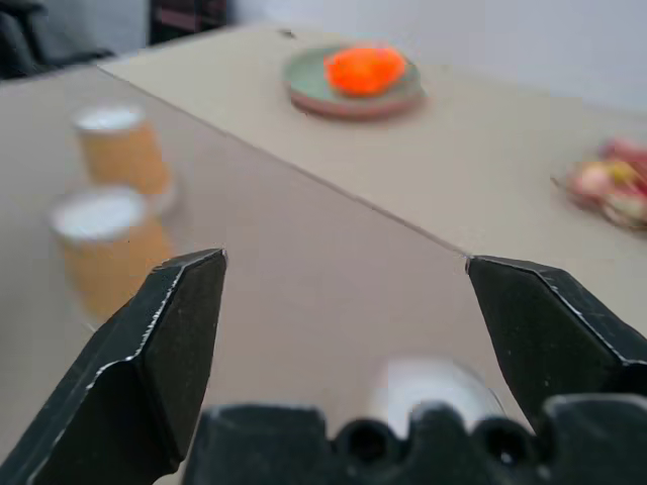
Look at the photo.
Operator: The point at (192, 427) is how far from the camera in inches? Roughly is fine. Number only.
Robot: 3
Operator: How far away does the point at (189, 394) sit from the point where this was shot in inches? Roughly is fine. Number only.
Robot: 3
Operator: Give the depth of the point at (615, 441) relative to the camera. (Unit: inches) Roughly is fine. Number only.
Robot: 2
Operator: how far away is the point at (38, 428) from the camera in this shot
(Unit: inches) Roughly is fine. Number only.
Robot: 2
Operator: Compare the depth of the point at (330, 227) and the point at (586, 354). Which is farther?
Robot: point at (330, 227)
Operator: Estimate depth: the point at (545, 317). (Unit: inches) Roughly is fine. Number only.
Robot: 3
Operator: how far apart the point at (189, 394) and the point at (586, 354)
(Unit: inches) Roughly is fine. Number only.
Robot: 3
